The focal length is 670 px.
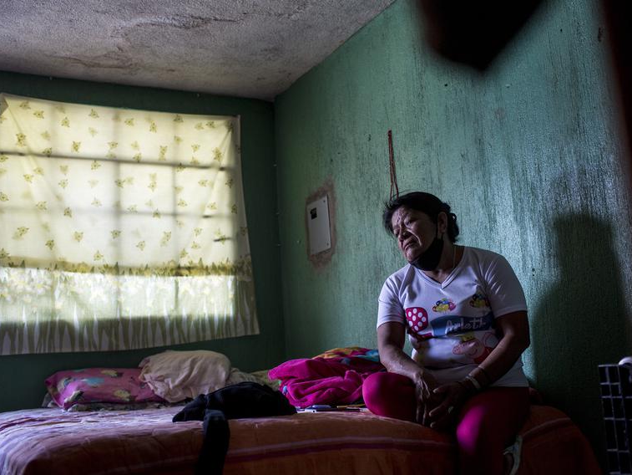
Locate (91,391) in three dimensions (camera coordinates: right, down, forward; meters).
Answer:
(-1.16, 0.80, 3.48)

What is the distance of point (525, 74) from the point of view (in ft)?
8.86

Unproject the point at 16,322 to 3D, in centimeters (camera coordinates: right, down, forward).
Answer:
(-171, 48, 384)

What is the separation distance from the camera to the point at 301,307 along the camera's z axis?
4435 mm

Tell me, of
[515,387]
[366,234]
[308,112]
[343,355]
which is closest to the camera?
[515,387]

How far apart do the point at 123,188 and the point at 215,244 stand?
68cm

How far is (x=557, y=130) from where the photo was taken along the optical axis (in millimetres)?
2534

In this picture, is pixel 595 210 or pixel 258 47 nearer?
pixel 595 210

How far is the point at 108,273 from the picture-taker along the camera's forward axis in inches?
162

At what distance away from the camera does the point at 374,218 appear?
12.1ft

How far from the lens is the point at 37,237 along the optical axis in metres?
3.98

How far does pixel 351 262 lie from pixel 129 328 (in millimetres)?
1419

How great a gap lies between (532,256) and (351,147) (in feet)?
5.09

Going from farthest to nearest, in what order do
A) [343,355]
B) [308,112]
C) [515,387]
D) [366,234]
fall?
[308,112]
[366,234]
[343,355]
[515,387]

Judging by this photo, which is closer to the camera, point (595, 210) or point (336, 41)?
point (595, 210)

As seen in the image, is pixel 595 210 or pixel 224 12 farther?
pixel 224 12

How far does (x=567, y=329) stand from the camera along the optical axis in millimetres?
2458

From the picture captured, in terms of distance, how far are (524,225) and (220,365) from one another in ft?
6.41

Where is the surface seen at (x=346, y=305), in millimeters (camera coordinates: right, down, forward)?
(176, 398, 3922)

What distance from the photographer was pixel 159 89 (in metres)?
4.57

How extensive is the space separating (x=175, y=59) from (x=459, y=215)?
6.91 feet

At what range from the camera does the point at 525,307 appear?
7.44 ft

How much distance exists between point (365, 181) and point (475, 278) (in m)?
1.52
